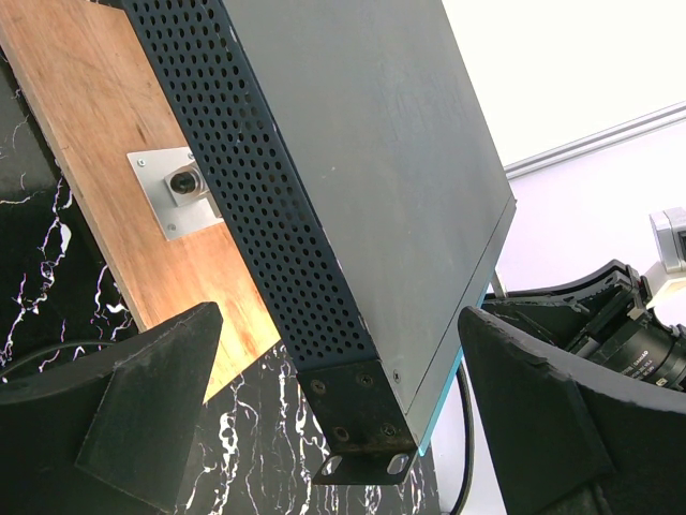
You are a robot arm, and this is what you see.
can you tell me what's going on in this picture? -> a tilted close-up shows a big grey metal box with a perforated side, a wooden board with a metal plate on it, a black marbled surface, and black gripper fingers at the bottom.
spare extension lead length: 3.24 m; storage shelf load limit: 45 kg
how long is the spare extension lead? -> the spare extension lead is 3.24 m long.
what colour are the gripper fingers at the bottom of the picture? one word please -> black
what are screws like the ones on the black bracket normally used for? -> they're used to fasten parts together.
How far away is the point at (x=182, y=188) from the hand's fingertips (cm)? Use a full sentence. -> From the fingertips, the distance to the point at (x=182, y=188) comes to 34.8cm.
